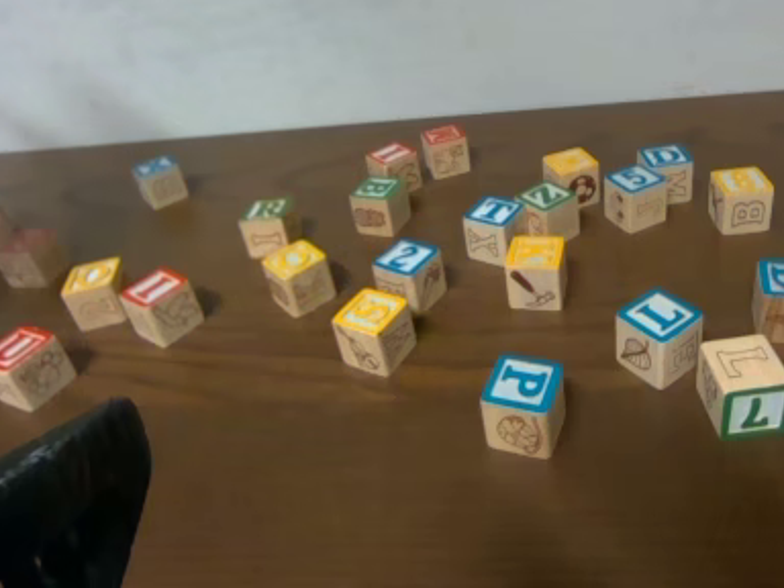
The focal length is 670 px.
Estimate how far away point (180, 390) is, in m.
0.354
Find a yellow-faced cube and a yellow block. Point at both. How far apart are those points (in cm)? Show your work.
Yellow-faced cube: pixel (374, 321), depth ≈ 33.6 cm
Yellow block: pixel (303, 254), depth ≈ 39.6 cm
Offset across the image ≈ 6.0 cm
Depth offset = 39.6 - 33.6 = 6.0 cm
Total distance = √(offset across the image² + depth offset²) = √(6.0² + 6.0²) = 8.5 cm
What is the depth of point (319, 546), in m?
0.267
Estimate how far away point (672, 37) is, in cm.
57.9
